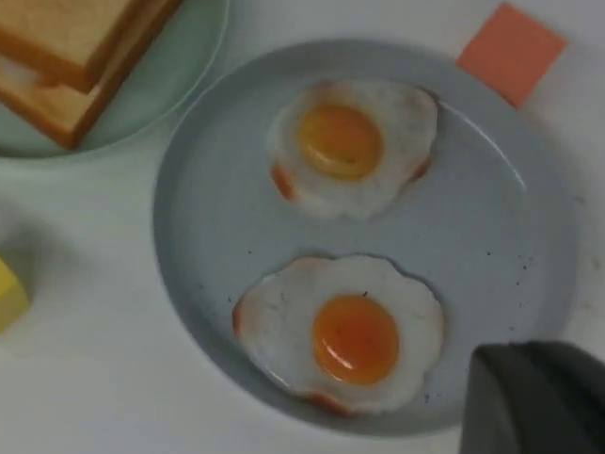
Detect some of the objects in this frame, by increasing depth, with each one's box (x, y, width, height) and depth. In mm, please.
- fried egg: [232, 255, 212, 160]; 364 mm
- orange cube: [456, 2, 110, 104]; 392 mm
- gray plate: [152, 40, 425, 395]; 395 mm
- fried egg: [267, 79, 171, 140]; 398 mm

